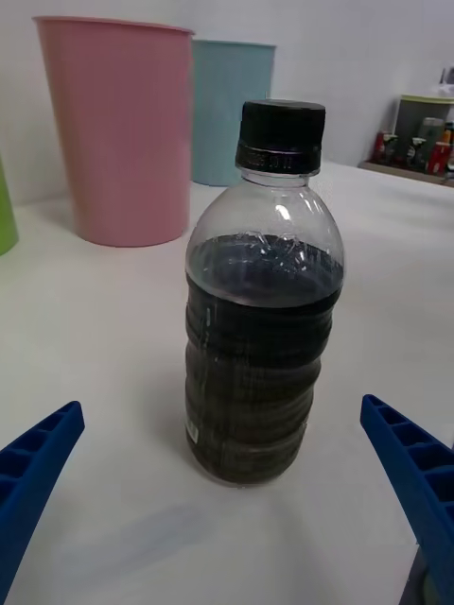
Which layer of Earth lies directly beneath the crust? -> The mantle
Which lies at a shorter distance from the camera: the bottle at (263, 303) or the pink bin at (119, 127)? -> The bottle is in front.
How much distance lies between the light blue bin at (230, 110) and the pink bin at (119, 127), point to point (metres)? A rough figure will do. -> My estimate is 0.30 meters.
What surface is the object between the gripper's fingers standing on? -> A white tabletop
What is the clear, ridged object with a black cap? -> A plastic bottle of dark liquid
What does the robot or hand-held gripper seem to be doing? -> It seems to be moving in to grasp the bottle of dark liquid.
